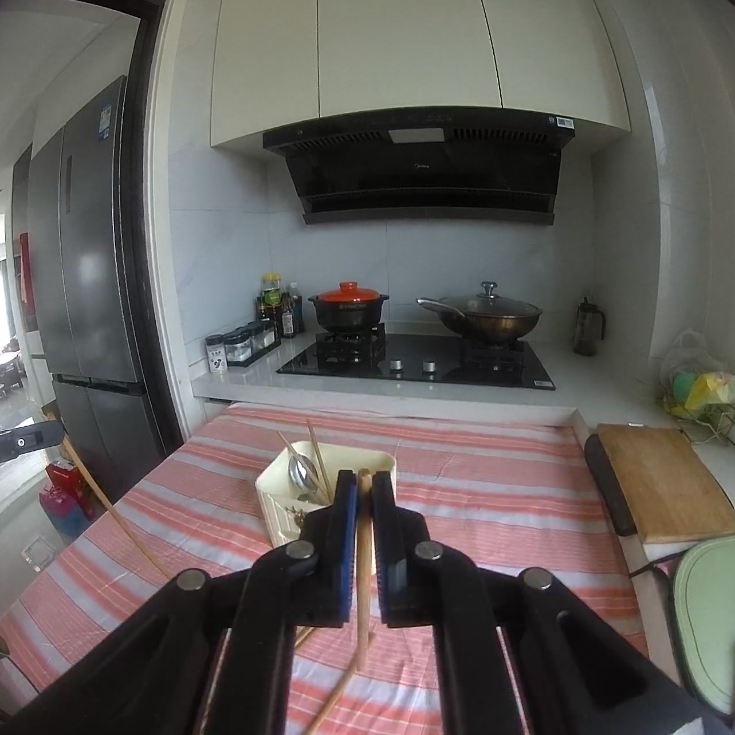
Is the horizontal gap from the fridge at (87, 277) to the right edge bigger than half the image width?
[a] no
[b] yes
b

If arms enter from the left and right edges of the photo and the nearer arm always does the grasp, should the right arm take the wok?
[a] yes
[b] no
a

